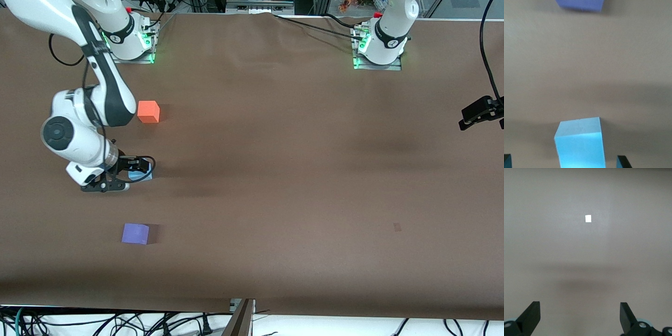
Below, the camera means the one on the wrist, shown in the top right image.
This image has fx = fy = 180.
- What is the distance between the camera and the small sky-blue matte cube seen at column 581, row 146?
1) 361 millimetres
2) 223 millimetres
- 2) 223 millimetres
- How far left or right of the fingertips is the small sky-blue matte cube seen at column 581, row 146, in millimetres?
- Right 16 millimetres.
